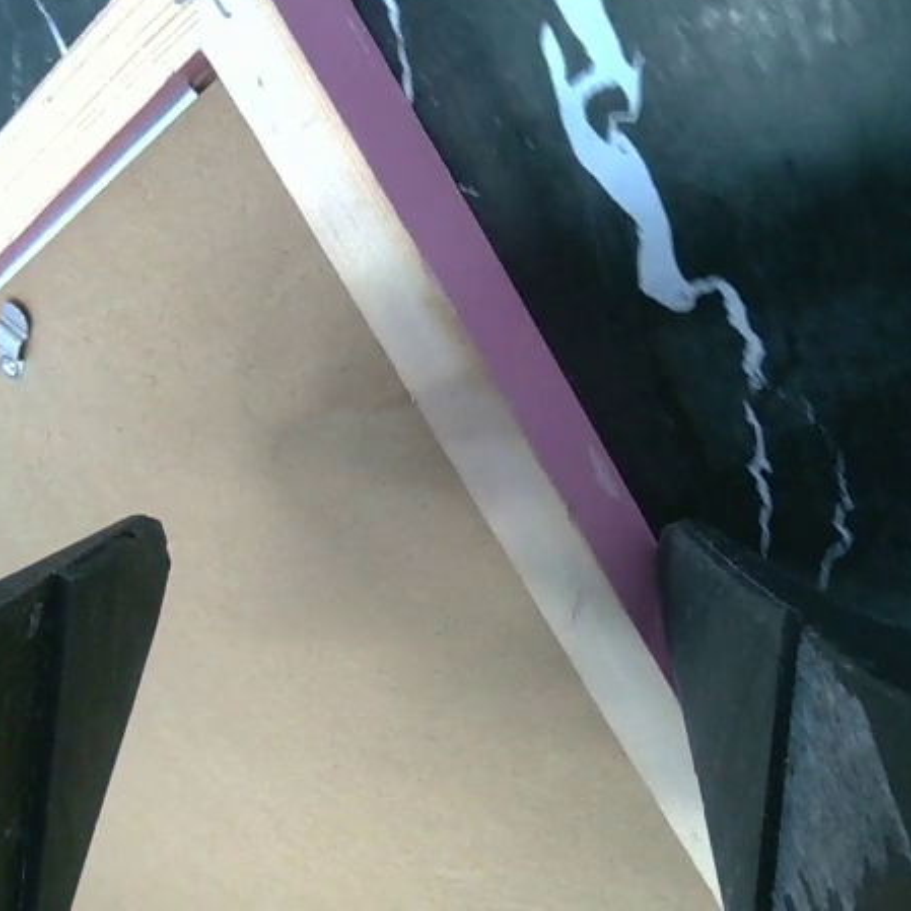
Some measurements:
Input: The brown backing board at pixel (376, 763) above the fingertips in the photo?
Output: no
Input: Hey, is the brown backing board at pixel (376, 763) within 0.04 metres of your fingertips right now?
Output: no
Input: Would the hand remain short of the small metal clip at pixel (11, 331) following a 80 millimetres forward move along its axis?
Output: no
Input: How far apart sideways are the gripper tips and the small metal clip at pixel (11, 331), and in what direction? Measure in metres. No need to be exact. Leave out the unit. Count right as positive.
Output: -0.09
